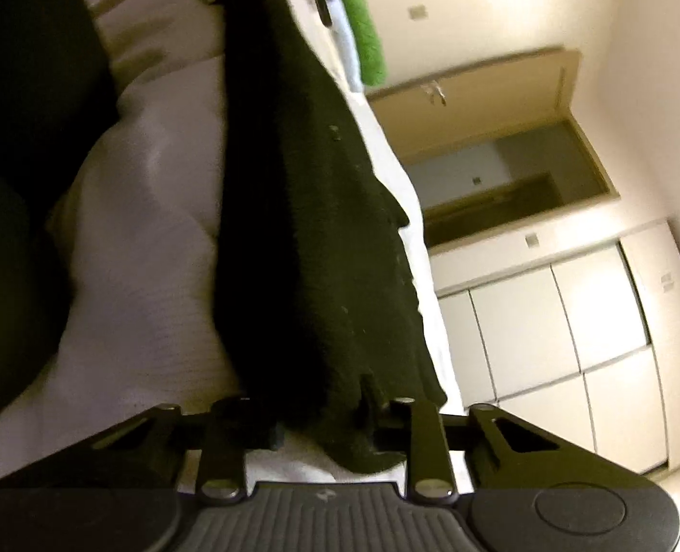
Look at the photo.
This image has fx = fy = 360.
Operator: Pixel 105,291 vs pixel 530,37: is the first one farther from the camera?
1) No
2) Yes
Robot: 1
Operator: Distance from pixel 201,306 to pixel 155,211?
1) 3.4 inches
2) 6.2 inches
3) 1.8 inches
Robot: 3
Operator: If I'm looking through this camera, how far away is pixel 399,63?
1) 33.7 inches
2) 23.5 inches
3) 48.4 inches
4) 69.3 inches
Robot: 4
